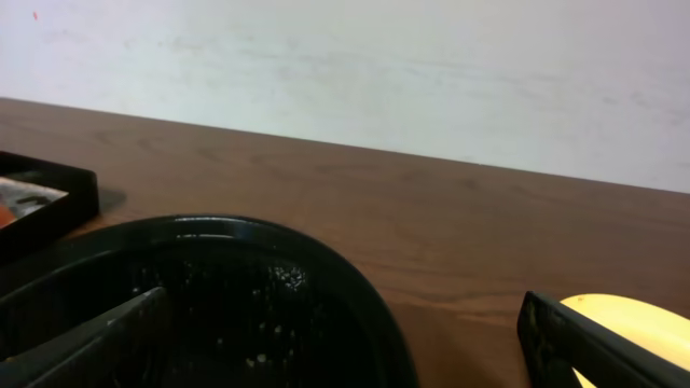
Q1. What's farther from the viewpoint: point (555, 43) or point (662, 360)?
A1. Point (555, 43)

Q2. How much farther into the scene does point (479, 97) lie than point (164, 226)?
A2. ~18.3 cm

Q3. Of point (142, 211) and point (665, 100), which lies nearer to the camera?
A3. Point (142, 211)

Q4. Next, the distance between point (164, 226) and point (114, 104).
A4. ~44.3 cm

